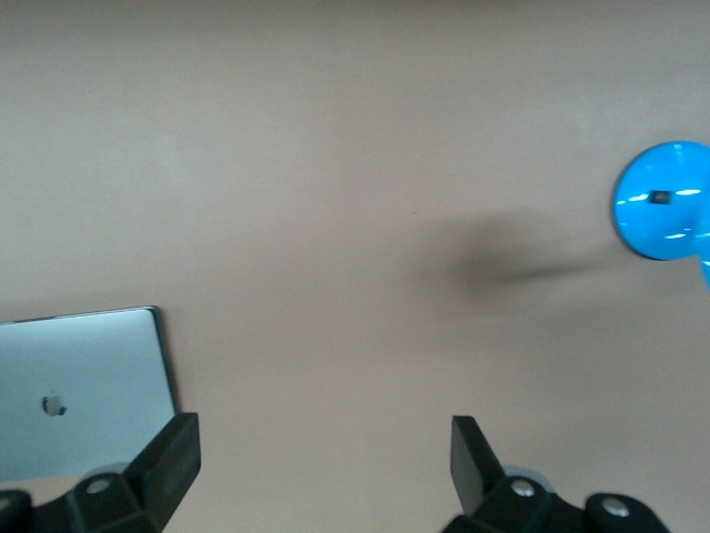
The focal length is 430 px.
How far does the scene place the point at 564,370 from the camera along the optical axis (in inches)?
21.66

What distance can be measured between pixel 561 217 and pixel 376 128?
0.819ft

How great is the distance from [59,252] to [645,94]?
730mm

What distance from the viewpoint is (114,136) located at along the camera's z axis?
50.3 centimetres

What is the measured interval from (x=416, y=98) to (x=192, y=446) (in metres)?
0.456

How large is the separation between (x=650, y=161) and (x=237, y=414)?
0.596m

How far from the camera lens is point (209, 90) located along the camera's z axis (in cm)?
49.7

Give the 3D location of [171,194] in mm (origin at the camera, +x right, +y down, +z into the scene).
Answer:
(-224, -88, 514)

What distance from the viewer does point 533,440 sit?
0.564 metres

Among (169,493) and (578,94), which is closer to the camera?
(169,493)

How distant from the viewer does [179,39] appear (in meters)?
0.488

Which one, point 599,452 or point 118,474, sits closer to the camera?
point 118,474

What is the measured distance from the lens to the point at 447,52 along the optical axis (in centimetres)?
49.2

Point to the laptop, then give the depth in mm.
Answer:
[83, 389], 540 mm

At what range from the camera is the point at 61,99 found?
49.7 cm

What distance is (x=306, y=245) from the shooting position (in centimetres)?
52.4

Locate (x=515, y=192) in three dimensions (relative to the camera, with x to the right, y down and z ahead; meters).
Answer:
(0.190, -0.091, 0.517)

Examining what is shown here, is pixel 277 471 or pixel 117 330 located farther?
pixel 277 471
